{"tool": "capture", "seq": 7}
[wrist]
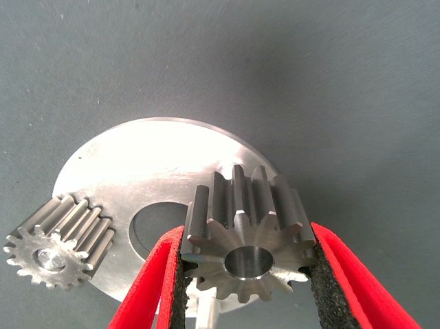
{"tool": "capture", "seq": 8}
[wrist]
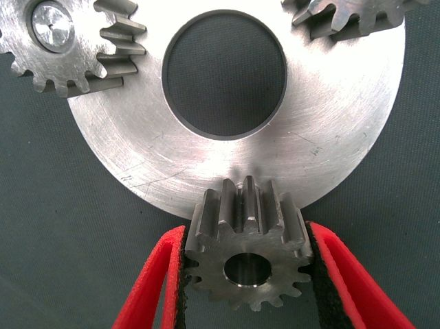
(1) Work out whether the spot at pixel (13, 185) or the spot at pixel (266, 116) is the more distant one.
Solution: the spot at pixel (13, 185)
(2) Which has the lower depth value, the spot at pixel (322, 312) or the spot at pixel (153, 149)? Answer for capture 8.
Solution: the spot at pixel (322, 312)
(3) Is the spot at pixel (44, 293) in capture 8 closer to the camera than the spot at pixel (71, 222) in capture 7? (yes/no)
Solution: no
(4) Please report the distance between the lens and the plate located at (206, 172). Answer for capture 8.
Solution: 120 mm
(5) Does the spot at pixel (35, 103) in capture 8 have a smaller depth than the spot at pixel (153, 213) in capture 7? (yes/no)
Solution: yes
